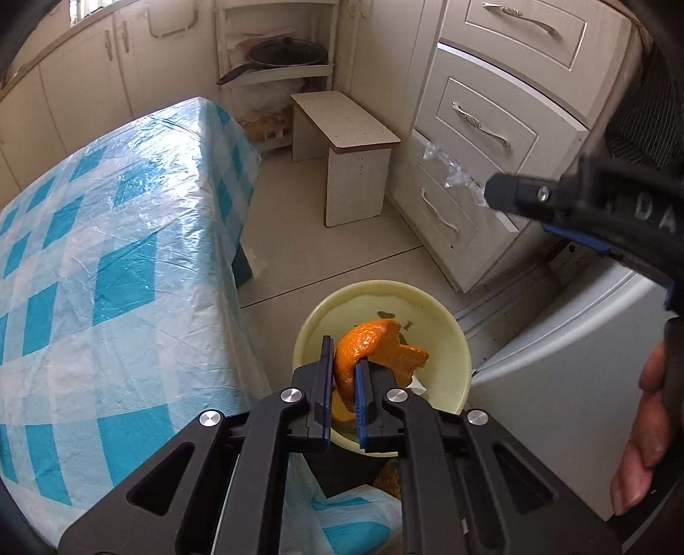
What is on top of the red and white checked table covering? The table covering is blue and white rather than red and white, and nothing is visible on top of it.
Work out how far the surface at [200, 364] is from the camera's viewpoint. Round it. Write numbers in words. ten centimetres
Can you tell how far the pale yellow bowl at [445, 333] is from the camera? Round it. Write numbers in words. thirty-three centimetres
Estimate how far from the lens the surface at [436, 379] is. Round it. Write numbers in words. thirty-five centimetres
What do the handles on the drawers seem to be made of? The drawer handles seem to be made of metal.
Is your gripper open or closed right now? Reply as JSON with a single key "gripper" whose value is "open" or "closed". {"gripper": "closed"}
